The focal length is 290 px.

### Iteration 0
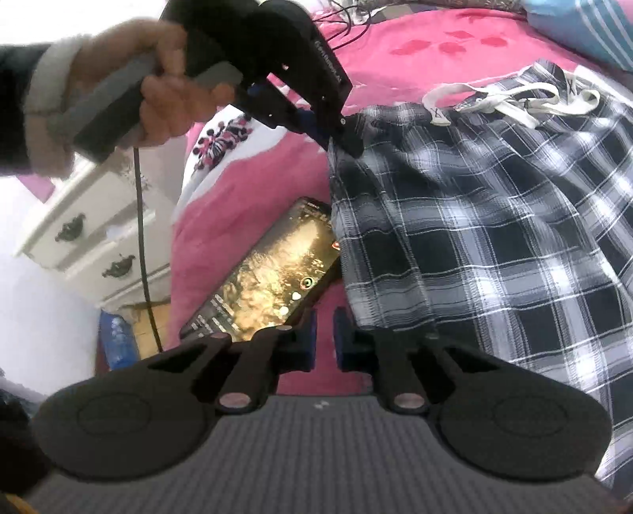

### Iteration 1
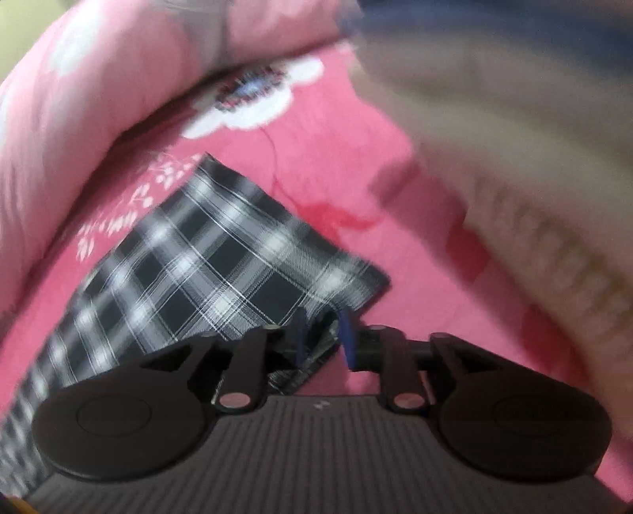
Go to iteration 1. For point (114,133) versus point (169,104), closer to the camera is point (114,133).
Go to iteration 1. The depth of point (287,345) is 94mm.

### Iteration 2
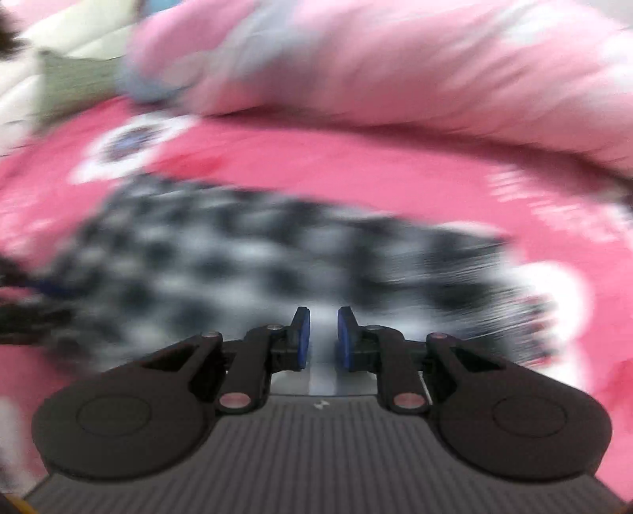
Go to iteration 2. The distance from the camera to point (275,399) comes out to 62mm.

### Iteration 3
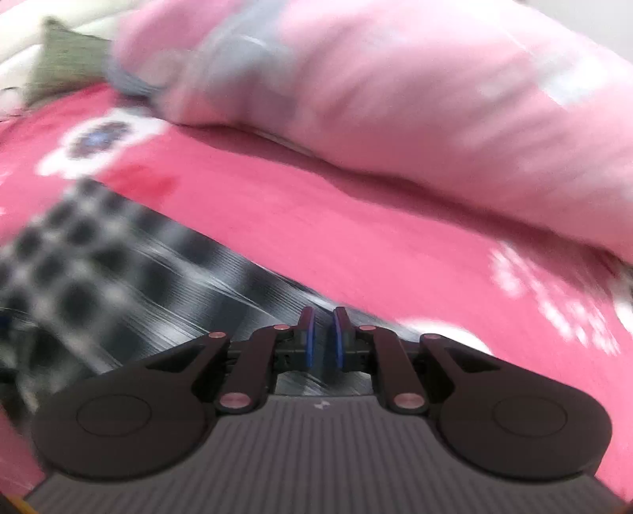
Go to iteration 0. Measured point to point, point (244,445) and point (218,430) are 7mm apart.
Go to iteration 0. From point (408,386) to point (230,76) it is 211mm.
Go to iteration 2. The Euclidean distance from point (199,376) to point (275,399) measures 24mm.
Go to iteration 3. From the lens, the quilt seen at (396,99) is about 186mm away.
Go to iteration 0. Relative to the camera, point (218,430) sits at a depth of 50mm.
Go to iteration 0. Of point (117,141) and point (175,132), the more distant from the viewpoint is point (175,132).
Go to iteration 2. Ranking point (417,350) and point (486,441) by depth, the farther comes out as point (417,350).
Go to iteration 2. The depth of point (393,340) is 93mm.
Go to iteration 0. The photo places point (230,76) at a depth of 167mm.
